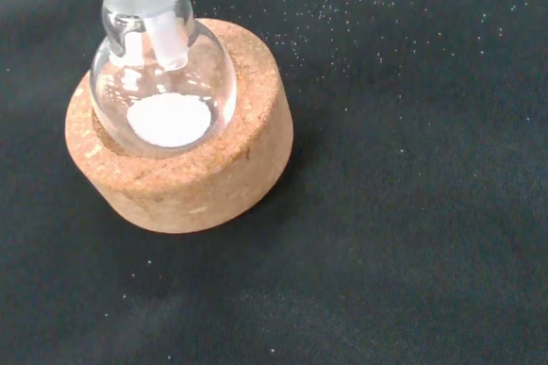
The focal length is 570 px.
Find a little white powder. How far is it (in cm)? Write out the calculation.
Location: (169, 120)
Opposite edges: (127, 120), (210, 120)
Apparent span = 210 - 127 = 83 px
True span ≈ 2.7 cm
Distance = focal length * true span / apparent span = 570 * 2.7 / 83 = 18.5 cm
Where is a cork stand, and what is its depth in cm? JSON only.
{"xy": [194, 190], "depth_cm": 18.3}
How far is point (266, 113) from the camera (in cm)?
18.6
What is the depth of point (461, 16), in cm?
23.1
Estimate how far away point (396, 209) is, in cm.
19.0
